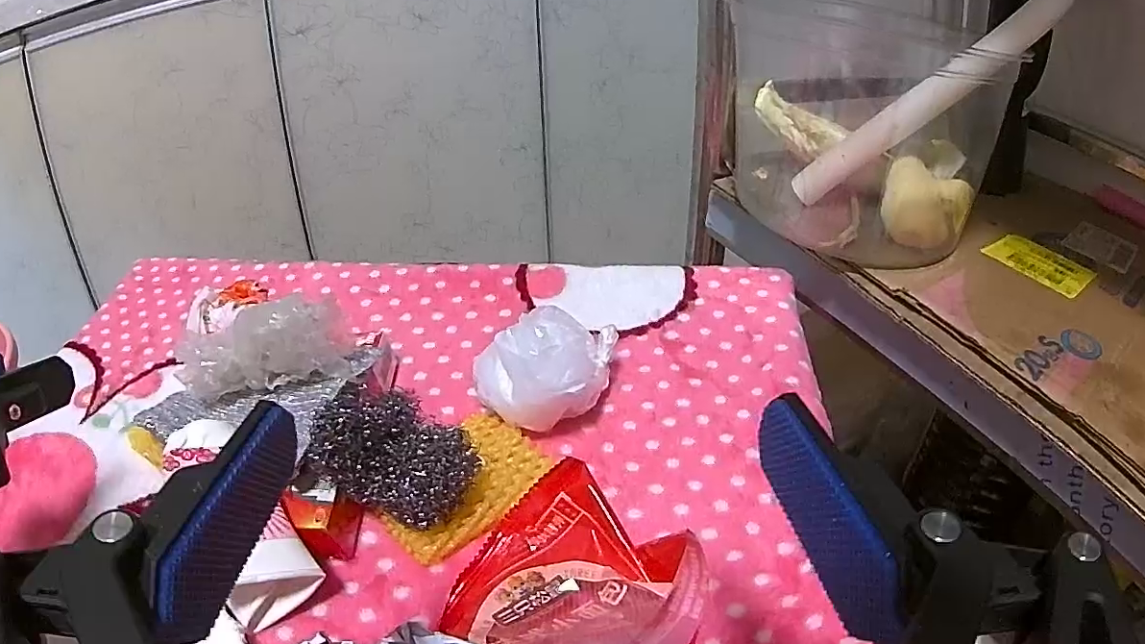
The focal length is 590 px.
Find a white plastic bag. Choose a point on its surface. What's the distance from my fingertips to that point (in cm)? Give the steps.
Where the fingertips would meet: pixel (532, 400), depth ≈ 12.9 cm
White plastic bag: pixel (544, 371), depth ≈ 26.6 cm
Forward = object depth − fingertip depth = 26.6 − 12.9 = 13.7 cm
Right of the fingertips ≈ 0.6 cm
Down from the fingertips ≈ 2.5 cm
Total distance = √(forward² + right² + down²) = √(13.7² + 0.6² + 2.5²) = 13.9 cm
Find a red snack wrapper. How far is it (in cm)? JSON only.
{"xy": [560, 601], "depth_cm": 17.6}
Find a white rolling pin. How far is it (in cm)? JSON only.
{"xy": [864, 140], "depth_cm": 37.1}
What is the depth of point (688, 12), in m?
0.930
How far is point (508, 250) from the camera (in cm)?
100.6
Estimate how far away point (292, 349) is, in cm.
25.5
